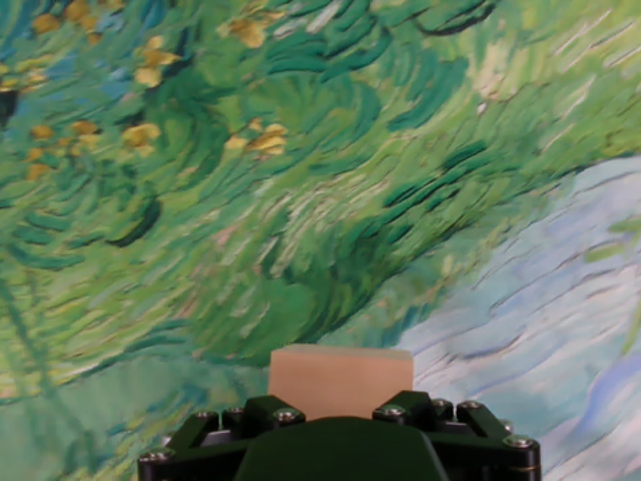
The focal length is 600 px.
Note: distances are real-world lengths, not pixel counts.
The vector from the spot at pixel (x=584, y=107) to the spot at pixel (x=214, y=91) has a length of 23.2 cm.
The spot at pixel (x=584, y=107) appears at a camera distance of 37.8 cm.
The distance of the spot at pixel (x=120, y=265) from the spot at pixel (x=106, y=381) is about 7.2 cm.
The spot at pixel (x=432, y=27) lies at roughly 37.9 cm from the camera.
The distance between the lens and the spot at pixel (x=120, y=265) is 37.8 cm.
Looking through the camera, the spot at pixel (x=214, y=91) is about 37.9 cm away.
